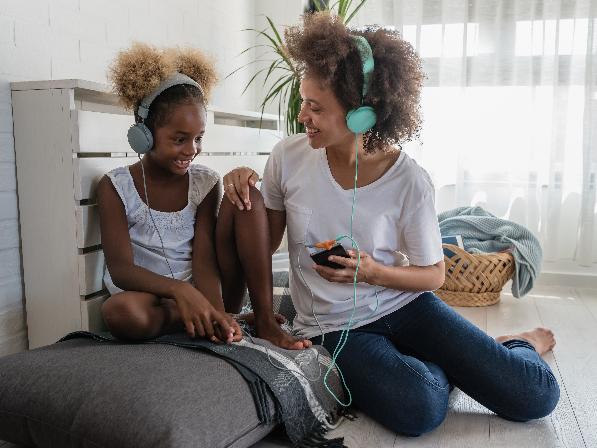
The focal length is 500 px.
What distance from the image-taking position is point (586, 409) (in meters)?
1.28

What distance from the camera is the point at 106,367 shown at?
103 centimetres

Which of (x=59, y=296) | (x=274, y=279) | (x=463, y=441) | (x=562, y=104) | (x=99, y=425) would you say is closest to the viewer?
(x=99, y=425)

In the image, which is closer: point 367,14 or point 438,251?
point 438,251

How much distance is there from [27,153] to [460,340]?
4.08ft

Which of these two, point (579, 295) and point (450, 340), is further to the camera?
point (579, 295)

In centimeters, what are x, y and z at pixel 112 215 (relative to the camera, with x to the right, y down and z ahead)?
(-47, -2, 127)

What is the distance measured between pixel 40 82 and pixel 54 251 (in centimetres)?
45

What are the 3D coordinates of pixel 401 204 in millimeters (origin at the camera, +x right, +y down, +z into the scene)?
(257, -49, 1249)

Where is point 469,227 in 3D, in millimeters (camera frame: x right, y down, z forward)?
(833, 18, 2440)

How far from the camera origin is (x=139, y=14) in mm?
1953

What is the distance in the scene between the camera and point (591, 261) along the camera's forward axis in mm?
2597

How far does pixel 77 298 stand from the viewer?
1.35 meters

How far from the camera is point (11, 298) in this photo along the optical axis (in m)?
1.43

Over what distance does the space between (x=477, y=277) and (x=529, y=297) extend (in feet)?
1.44

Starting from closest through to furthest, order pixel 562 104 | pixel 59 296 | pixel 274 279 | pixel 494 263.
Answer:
pixel 59 296, pixel 274 279, pixel 494 263, pixel 562 104

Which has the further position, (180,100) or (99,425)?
(180,100)

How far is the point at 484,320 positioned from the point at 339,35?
137 cm

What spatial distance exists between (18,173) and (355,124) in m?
0.95

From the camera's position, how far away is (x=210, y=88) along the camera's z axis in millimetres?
1468

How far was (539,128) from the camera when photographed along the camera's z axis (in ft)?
8.58

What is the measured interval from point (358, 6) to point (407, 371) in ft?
5.73

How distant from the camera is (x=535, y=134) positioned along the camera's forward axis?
262 cm
